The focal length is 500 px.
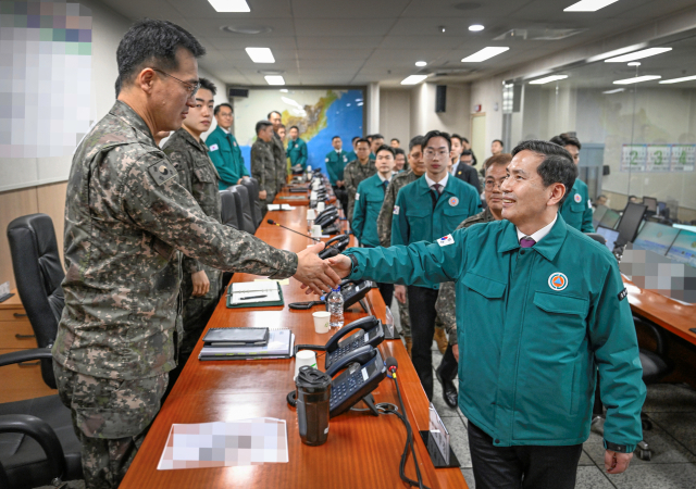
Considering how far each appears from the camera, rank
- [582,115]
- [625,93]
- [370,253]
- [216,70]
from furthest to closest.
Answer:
[216,70], [582,115], [625,93], [370,253]

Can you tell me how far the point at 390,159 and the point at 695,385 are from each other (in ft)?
9.89

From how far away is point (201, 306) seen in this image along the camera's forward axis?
272cm

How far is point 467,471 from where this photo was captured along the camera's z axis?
2.52 meters

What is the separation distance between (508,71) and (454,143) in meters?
4.76

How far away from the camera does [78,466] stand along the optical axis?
1.68m

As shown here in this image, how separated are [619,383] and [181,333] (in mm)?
1395

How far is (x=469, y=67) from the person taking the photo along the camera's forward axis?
1043 cm

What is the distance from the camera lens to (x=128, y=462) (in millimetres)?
1516

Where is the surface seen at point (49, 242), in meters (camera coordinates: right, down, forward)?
(-1.29, -0.01, 2.15)

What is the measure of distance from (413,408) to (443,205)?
5.70 ft

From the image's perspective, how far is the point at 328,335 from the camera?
81.8 inches

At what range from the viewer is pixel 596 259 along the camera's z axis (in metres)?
1.42

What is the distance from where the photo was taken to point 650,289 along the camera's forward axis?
327cm

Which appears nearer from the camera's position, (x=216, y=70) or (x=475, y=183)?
(x=475, y=183)

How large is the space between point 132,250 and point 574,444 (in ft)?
4.65

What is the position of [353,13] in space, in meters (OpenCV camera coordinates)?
(0.07, -2.73, 5.89)

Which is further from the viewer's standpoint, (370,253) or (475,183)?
(475,183)

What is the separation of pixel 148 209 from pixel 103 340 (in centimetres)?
40

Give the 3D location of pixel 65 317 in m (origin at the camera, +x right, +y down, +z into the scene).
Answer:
(-0.83, 0.22, 1.47)

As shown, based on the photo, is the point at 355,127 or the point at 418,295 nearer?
the point at 418,295

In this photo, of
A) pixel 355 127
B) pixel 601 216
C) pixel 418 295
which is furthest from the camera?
pixel 355 127

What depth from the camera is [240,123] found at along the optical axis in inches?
567
